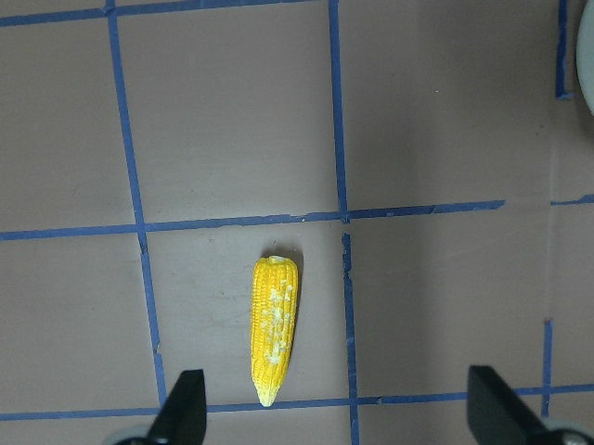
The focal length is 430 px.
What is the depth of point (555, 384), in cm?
52.8
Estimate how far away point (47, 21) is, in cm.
45.7
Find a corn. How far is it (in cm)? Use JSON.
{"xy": [275, 273], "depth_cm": 46.7}
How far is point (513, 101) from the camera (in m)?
0.47
